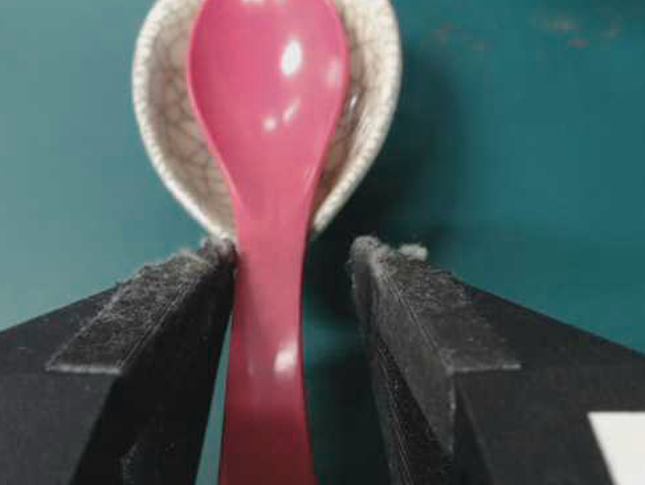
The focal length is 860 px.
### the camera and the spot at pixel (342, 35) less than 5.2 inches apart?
No.

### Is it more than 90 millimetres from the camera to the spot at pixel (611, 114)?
Yes.

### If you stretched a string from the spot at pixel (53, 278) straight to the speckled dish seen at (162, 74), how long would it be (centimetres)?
Roughly 5.5 centimetres.

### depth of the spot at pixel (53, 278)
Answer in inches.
Roughly 8.0 inches.

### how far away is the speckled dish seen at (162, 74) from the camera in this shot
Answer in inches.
Roughly 8.1 inches.

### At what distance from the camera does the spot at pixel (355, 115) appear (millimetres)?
Roughly 196 millimetres.

